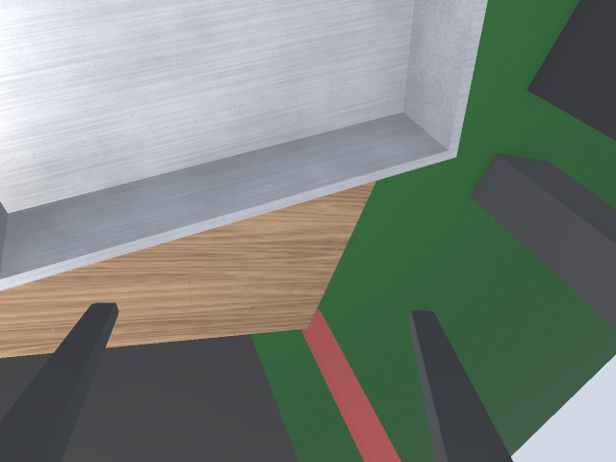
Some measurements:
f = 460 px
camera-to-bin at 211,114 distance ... 255 mm
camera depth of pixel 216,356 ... 529 mm
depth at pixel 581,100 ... 1388 mm
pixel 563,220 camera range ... 1464 mm
